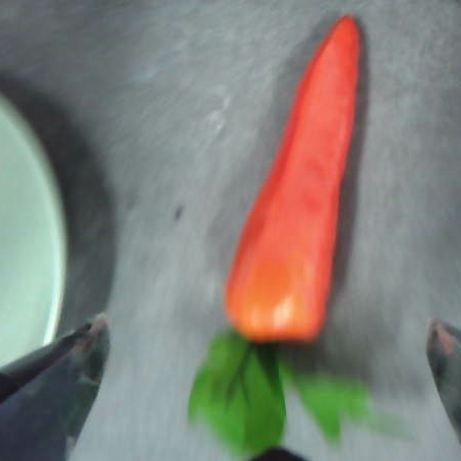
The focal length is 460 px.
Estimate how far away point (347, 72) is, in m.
0.195
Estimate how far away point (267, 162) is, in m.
0.214
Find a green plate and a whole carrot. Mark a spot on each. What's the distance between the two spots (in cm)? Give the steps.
Green plate: pixel (1, 221), depth ≈ 23.1 cm
Whole carrot: pixel (279, 279), depth ≈ 17.1 cm
Offset across the image ≈ 14.0 cm
Depth offset = 23.1 − 17.1 = 6.0 cm
Straight-line distance = √(offset across the image² + depth offset²) = √(14.0² + 6.0²) = 15.2 cm
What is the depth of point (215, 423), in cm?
16.2
